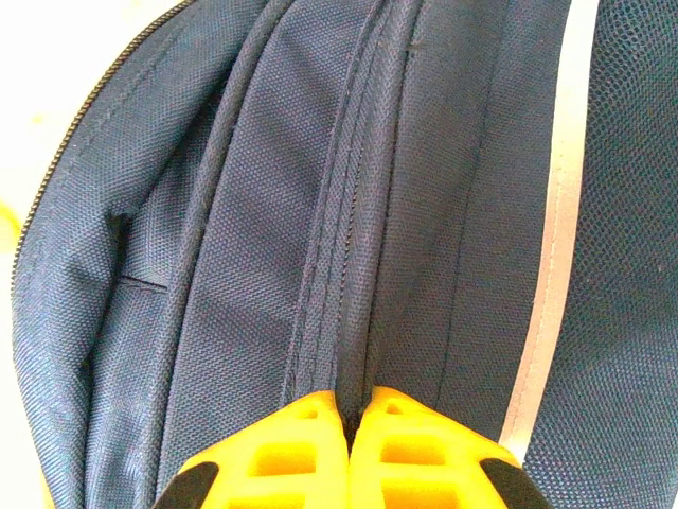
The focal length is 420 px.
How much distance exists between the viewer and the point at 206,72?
11.9cm

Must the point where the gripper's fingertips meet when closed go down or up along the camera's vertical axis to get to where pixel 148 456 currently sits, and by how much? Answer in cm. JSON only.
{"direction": "down", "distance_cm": 2.1}

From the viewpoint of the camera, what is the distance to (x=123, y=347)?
0.414ft

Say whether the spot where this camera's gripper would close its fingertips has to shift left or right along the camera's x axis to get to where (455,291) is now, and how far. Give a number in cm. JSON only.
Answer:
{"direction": "right", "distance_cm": 2.8}

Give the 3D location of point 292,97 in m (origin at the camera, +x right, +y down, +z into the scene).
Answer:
(-0.014, -0.044, 0.116)

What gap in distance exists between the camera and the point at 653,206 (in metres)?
0.11

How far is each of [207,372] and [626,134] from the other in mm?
129

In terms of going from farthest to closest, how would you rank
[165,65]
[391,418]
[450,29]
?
[165,65] > [450,29] > [391,418]

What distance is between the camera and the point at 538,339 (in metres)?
0.11

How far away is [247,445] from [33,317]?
9.6 cm

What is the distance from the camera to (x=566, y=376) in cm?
10.9

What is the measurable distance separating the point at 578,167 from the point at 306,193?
0.240 ft

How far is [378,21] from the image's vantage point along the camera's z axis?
0.10 m

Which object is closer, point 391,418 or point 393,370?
point 391,418

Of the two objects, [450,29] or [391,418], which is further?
[450,29]

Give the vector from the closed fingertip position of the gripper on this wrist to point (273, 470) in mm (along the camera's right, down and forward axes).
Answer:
(-13, 1, -23)

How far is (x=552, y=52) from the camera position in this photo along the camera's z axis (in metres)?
0.11

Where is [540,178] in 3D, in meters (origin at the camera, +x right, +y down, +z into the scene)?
(0.053, -0.020, 0.110)

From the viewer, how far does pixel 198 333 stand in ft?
0.36

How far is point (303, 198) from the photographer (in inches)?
4.52

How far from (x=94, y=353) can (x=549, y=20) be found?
6.54 inches

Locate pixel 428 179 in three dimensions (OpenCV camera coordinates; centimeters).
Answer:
(2.0, -1.7, 9.7)

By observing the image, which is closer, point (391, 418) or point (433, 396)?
point (391, 418)

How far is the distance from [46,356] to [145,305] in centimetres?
3.3

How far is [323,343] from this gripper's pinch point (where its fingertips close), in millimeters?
16

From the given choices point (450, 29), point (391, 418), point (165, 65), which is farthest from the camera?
point (165, 65)

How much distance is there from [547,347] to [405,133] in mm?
68
